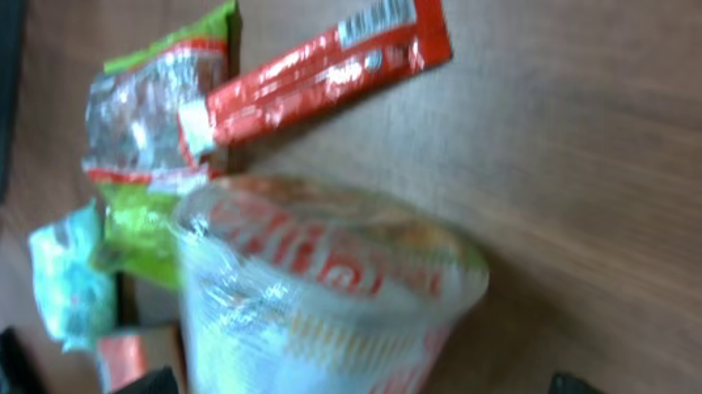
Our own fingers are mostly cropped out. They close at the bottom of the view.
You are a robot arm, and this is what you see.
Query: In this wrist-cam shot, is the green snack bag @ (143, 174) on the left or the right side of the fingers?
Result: Left.
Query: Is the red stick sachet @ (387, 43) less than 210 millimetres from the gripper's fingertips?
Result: Yes.
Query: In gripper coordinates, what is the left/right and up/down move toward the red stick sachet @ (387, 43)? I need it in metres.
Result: Right by 0.01 metres, then up by 0.07 metres.
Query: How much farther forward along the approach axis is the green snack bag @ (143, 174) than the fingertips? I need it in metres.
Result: Around 0.18 metres.
